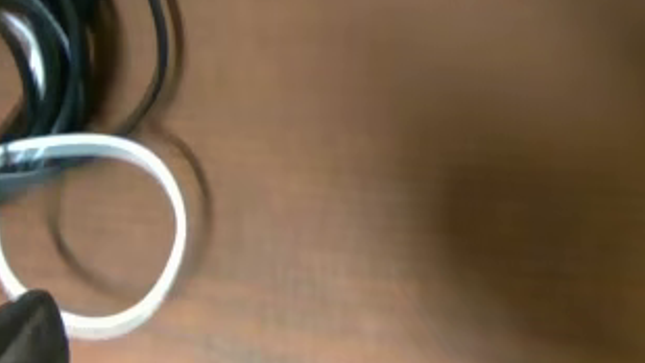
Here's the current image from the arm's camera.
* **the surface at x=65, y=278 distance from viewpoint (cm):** 26.2
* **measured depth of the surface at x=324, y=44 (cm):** 27.4
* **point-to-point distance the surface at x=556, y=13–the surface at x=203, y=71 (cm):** 14.6
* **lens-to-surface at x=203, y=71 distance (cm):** 27.7
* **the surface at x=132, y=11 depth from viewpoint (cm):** 28.8
